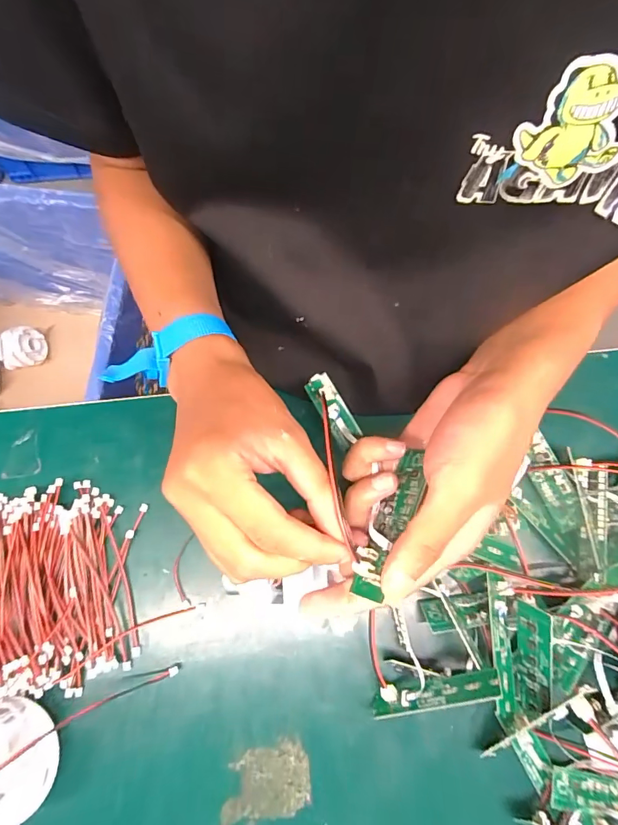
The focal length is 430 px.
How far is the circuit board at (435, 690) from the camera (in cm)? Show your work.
Opposite edges: (372, 703), (499, 683)
Real size ≈ 7.8 cm
Size in the image = √((499 - 372)² + (703 - 683)²) = 129 px
Distance from the camera = focal length · real size / size in the image = 430 · 7.8 / 129 = 26.0 cm
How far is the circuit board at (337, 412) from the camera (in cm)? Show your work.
Opposite edges: (312, 376), (353, 444)
Real size ≈ 5.2 cm
Size in the image = √((353 - 312)² + (444 - 376)²) = 79 px
Distance from the camera = focal length · real size / size in the image = 430 · 5.2 / 79 = 28.3 cm
